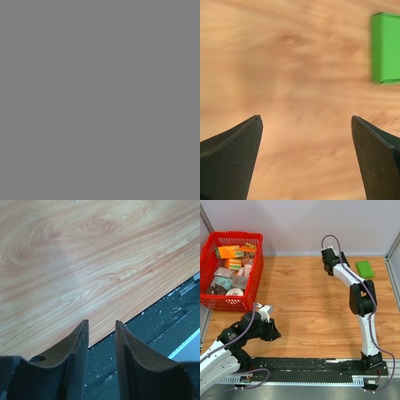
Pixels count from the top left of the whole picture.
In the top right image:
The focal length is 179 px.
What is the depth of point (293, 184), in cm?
29.4
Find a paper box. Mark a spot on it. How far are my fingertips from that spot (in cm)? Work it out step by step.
Where the fingertips would meet: pixel (301, 120), depth ≈ 14.9 cm
Paper box: pixel (390, 48), depth ≈ 34.3 cm
Forward = object depth - fingertip depth = 34.3 - 14.9 = 19.4 cm
Right of the fingertips ≈ 16.5 cm
Down from the fingertips ≈ -11.6 cm
Distance = √(forward² + right² + down²) = √(19.4² + 16.5² + (-11.6)²) = 28.0 cm
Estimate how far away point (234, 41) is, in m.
0.23
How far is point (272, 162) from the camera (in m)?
0.27
